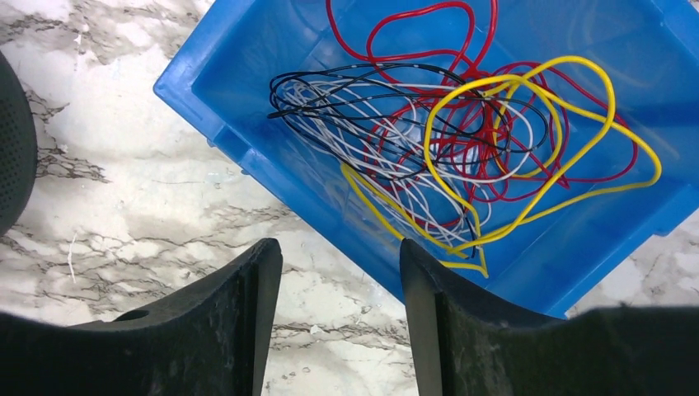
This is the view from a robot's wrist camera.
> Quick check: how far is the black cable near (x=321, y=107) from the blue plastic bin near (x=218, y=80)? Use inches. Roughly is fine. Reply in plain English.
In the real scene, the black cable near (x=321, y=107) and the blue plastic bin near (x=218, y=80) are separated by 3 inches, point to point.
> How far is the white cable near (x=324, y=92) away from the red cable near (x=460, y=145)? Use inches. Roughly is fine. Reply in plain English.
A straight line from the white cable near (x=324, y=92) to the red cable near (x=460, y=145) would be 4 inches long.
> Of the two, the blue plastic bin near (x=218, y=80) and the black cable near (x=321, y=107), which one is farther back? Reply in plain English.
Between the blue plastic bin near (x=218, y=80) and the black cable near (x=321, y=107), the one lying at greater depth is the black cable.
